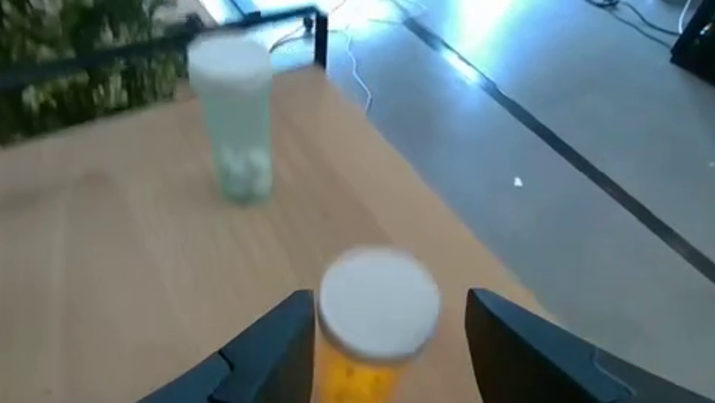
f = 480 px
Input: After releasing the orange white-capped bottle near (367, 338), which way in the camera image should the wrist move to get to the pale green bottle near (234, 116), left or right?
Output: left
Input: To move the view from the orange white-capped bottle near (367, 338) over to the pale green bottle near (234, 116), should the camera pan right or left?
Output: left
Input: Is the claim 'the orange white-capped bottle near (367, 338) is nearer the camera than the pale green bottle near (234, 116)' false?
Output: no
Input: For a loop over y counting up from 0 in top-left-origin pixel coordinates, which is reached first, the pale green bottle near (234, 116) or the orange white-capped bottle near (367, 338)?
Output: the pale green bottle
